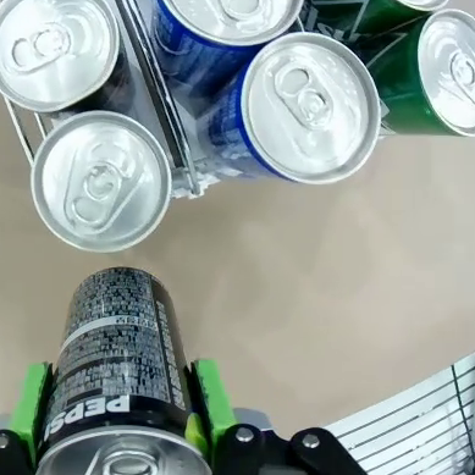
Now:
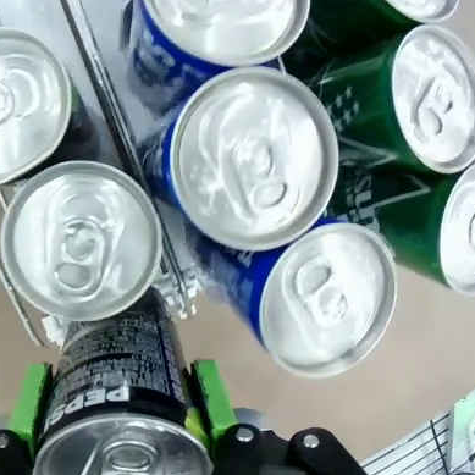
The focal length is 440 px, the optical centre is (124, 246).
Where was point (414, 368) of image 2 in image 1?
[435, 301]
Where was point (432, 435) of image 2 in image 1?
[458, 405]
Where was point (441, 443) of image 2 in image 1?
[467, 416]
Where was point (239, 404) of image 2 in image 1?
[252, 319]
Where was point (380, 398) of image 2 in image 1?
[400, 331]
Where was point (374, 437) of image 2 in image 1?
[394, 376]
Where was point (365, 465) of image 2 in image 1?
[388, 432]
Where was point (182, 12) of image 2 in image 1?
out of view
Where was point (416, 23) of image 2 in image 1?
out of view
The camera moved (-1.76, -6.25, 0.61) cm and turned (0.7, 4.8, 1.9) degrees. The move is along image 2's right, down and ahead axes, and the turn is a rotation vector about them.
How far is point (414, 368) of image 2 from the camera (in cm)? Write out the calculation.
Same point in image 1: (435, 301)
Lens distortion: too large to triangulate
Estimated depth ≈ 30.3 cm
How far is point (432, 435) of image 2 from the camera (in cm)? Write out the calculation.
Same point in image 1: (458, 405)
Lens distortion: too large to triangulate
Estimated depth ≈ 48.9 cm
